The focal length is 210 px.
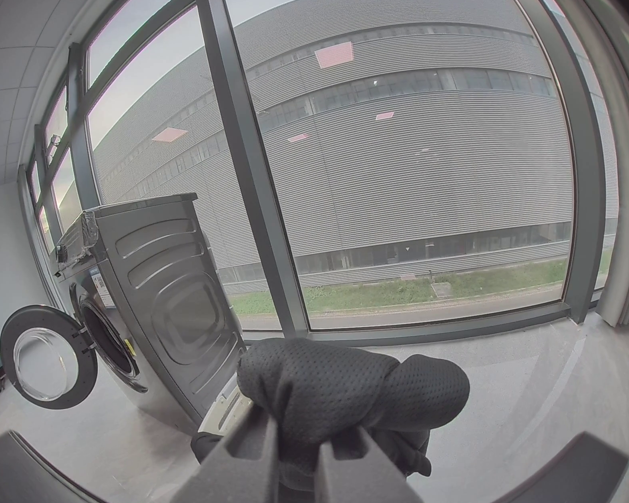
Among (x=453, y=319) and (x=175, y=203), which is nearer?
(x=175, y=203)

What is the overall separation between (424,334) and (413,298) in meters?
0.175

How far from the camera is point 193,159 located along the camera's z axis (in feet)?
2.886

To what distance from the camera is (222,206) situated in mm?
918

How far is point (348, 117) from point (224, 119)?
1.499ft

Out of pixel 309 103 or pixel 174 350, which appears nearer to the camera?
pixel 174 350

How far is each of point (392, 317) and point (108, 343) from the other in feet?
4.127

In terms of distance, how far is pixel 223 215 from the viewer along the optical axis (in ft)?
3.056

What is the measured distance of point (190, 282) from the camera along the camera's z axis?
587 millimetres

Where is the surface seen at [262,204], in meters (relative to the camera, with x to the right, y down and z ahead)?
(-0.193, -0.179, 0.757)

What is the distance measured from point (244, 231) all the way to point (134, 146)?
0.963 meters

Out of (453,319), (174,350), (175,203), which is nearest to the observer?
(174,350)

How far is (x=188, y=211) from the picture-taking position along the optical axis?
0.624 m

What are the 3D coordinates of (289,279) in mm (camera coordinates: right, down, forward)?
(-108, 120, 898)

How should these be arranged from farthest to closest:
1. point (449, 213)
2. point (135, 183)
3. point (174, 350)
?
point (135, 183)
point (449, 213)
point (174, 350)

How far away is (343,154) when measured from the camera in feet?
2.510

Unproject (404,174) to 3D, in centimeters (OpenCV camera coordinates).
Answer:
(34.0, -29.2, 74.5)

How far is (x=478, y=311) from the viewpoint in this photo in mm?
841

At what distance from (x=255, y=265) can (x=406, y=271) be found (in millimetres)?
694

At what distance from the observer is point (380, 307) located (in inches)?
36.89

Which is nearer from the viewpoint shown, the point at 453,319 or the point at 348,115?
the point at 348,115

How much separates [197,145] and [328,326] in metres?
1.110

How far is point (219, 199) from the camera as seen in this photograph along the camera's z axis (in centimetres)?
91.1
